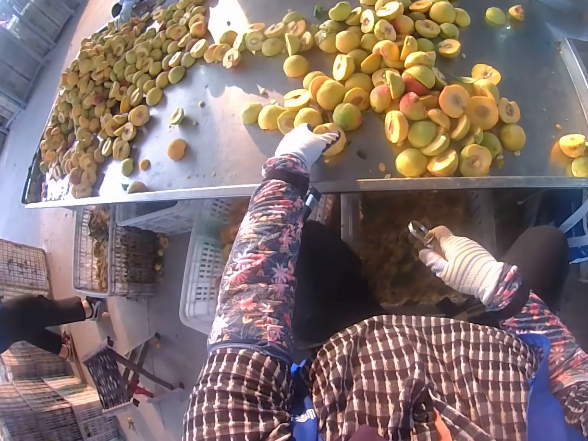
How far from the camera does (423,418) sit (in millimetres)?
200

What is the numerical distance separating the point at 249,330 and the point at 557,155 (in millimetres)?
664

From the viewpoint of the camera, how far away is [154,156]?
774mm

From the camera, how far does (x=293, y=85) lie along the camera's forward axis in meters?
0.67

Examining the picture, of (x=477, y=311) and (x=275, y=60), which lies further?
(x=275, y=60)

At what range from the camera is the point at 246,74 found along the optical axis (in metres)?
0.73

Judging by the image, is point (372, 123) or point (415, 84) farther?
point (372, 123)

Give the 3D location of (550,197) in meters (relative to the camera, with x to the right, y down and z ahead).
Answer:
(0.728, -0.059, 0.609)

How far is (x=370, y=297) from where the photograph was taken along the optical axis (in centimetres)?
57.9

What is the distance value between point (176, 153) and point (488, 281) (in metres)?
0.74

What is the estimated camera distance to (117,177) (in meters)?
0.80

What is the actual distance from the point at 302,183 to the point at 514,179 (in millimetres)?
377

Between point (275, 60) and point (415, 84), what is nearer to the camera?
point (415, 84)

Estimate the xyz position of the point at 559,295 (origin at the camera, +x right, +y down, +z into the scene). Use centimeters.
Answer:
(44.0, 13.7, 33.7)

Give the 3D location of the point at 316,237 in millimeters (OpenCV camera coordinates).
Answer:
(46, 34, 604)

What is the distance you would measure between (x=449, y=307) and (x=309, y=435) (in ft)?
1.35

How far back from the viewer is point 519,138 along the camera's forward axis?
444 mm

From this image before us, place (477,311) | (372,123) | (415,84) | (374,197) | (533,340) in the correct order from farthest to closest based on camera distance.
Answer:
(374,197) → (372,123) → (415,84) → (477,311) → (533,340)

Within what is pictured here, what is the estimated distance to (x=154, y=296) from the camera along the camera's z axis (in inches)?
45.20

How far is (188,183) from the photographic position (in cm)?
69.9

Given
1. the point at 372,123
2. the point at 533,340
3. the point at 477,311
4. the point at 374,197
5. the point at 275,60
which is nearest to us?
the point at 533,340

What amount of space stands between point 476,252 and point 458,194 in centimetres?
50.0

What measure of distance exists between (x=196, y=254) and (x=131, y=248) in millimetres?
453
